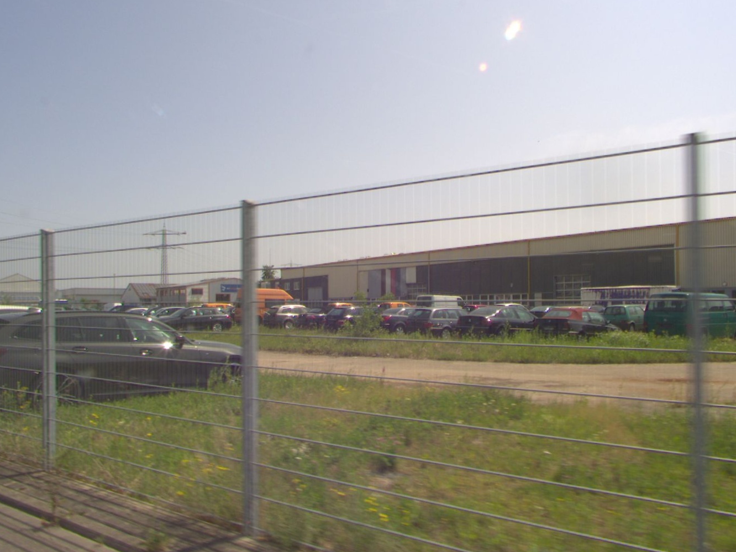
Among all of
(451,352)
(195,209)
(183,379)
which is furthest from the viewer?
(451,352)

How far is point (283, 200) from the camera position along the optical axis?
10.9ft

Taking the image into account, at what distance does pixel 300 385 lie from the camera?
963cm

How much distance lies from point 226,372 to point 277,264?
6093 millimetres

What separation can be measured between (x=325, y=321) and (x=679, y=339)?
1538 cm

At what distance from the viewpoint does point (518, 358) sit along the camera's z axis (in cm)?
1603

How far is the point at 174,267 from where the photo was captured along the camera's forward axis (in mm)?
3899

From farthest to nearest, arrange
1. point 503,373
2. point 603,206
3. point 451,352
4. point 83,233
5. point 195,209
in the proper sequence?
point 451,352, point 503,373, point 83,233, point 195,209, point 603,206

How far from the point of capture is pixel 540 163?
251 centimetres

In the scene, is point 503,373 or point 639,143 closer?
point 639,143

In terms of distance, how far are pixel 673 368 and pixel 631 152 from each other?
14.5 metres

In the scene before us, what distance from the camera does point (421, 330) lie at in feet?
70.5

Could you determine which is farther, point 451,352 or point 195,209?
point 451,352

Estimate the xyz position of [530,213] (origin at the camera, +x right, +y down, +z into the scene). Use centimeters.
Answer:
(74, -27, 251)

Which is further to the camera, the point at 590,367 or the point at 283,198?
the point at 590,367

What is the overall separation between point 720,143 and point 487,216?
0.96m

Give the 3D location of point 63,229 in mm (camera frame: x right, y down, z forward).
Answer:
(-2662, -391, 4711)

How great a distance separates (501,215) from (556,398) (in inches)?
333

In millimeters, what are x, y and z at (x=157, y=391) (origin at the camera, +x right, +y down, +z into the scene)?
(-3321, 1746, 8420)

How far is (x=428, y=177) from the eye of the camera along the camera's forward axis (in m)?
2.81

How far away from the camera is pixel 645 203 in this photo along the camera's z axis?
7.48 feet

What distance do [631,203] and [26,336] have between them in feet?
16.8

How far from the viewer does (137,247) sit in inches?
162
